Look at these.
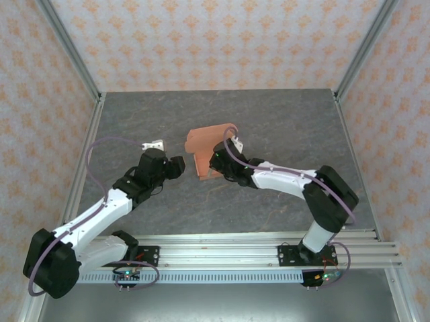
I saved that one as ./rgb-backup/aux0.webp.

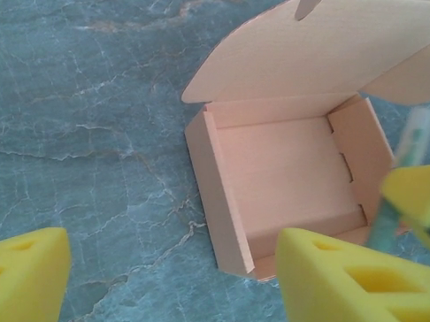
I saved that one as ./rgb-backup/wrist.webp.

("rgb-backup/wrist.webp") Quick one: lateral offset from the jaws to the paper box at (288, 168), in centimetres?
Right 9.4 centimeters.
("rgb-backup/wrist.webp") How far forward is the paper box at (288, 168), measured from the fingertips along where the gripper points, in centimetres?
16.9 centimeters.
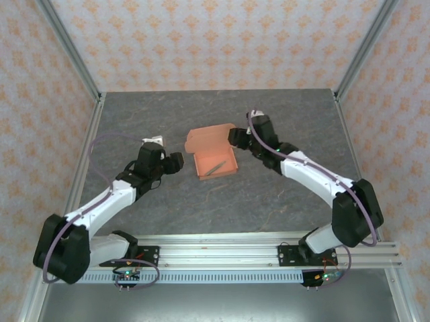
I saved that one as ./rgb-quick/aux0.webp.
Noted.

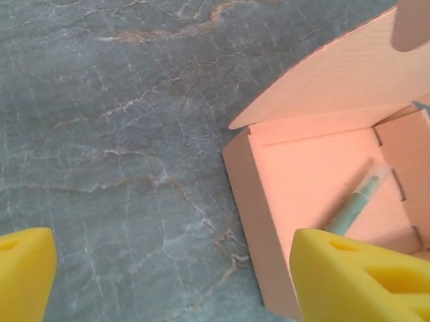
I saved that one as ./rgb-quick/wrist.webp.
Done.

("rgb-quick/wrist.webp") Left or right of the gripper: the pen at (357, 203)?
Right.
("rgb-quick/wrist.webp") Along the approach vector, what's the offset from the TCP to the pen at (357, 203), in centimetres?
12.5 centimeters.
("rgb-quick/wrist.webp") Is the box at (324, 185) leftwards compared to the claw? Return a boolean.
False
